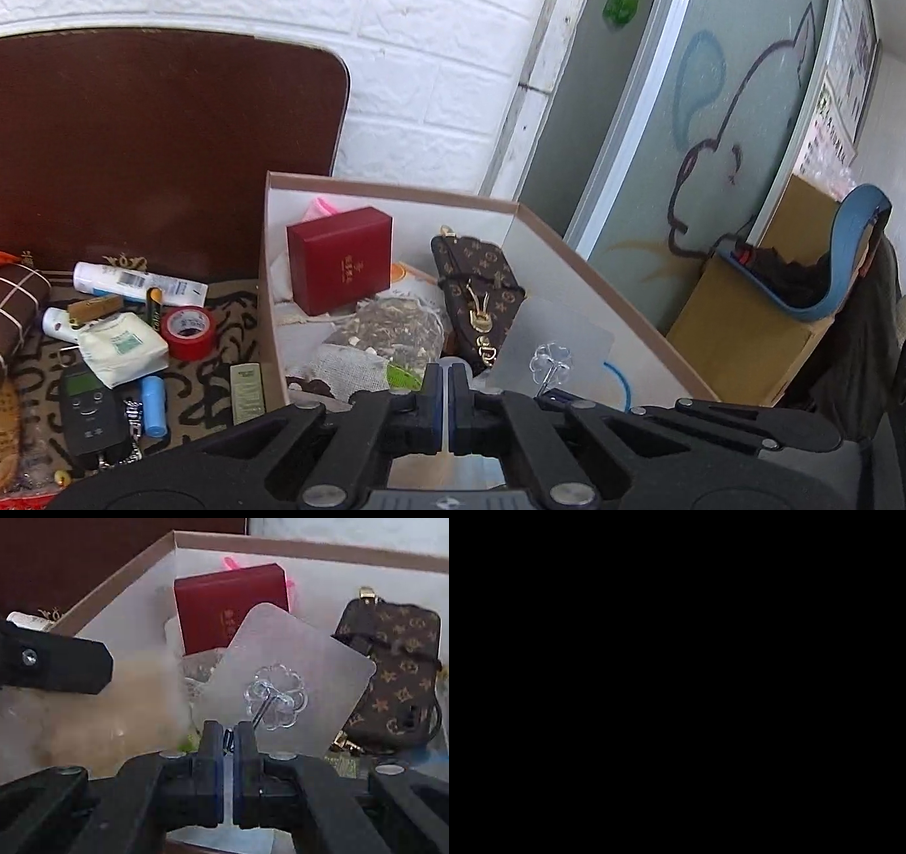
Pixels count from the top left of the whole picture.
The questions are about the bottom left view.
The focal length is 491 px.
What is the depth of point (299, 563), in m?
0.39
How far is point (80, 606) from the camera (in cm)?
27.5
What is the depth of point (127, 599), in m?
0.33
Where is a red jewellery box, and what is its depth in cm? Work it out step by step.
Position in the image: (224, 602)
Opposite edges: (179, 618), (287, 595)
Size in the image = sqrt((287 - 179)^2 + (618 - 595)^2) = 110 px
Actual size ≈ 8.0 cm
Depth = focal length * actual size / size in the image = 491 * 8.0 / 110 = 35.7 cm
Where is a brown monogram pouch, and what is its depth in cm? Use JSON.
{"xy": [395, 671], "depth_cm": 28.1}
